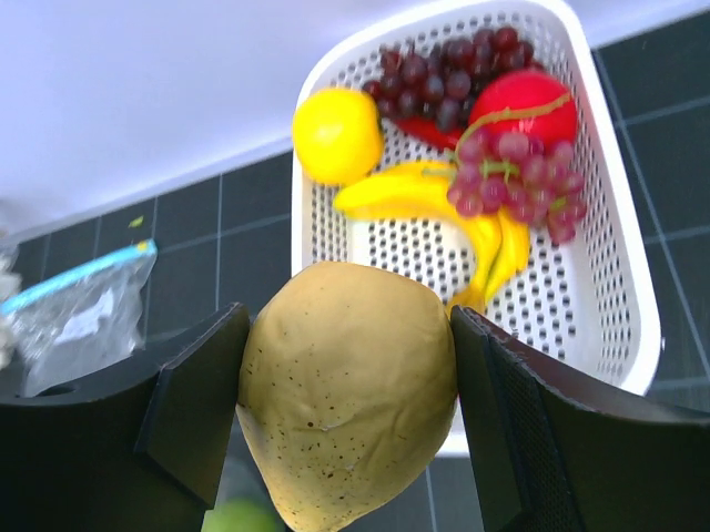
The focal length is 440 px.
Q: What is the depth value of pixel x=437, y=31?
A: In this image, the depth of pixel x=437, y=31 is roughly 37.5 cm.
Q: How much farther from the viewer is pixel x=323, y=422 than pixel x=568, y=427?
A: The additional distance from the camera to pixel x=323, y=422, beyond pixel x=568, y=427, is 4.4 cm.
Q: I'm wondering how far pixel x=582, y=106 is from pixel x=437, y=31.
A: Pixel x=437, y=31 and pixel x=582, y=106 sit about 14.4 cm from each other.
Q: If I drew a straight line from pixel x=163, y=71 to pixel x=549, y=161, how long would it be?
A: Pixel x=163, y=71 and pixel x=549, y=161 are 35.7 cm apart.
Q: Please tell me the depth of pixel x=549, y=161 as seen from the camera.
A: The depth at pixel x=549, y=161 is 29.5 cm.
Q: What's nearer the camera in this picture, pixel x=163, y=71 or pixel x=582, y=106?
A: Looking at pixel x=163, y=71 and pixel x=582, y=106, what sits nearer the lens is pixel x=582, y=106.
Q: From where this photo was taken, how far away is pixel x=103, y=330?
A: Pixel x=103, y=330 lies at roughly 50.4 cm from the camera.
